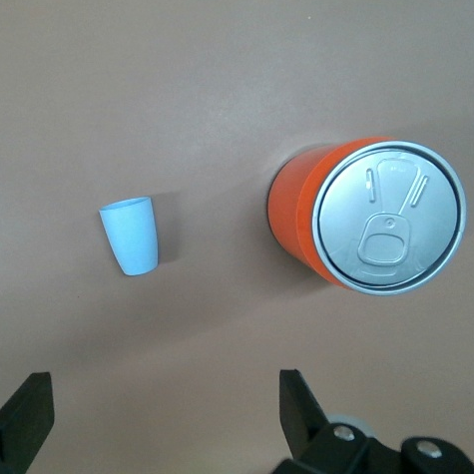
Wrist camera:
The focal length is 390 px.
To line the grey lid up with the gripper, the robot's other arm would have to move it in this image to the left.
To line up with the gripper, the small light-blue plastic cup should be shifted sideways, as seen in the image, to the right.
